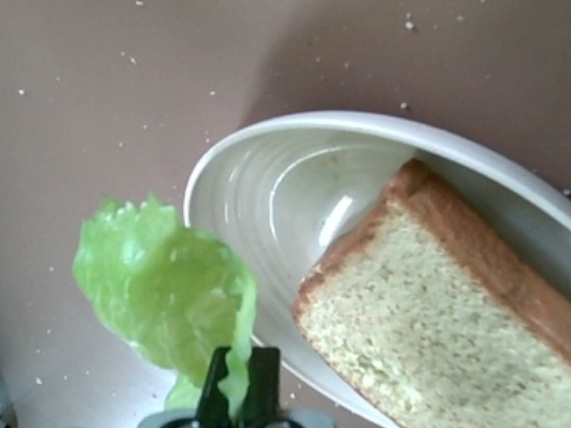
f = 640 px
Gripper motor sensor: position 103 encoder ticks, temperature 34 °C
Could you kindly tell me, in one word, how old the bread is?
Unknown
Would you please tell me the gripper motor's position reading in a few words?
103 encoder ticks
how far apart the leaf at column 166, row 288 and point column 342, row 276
4.1 in
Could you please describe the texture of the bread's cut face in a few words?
Porous, with small brown specks
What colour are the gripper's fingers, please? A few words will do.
They are black
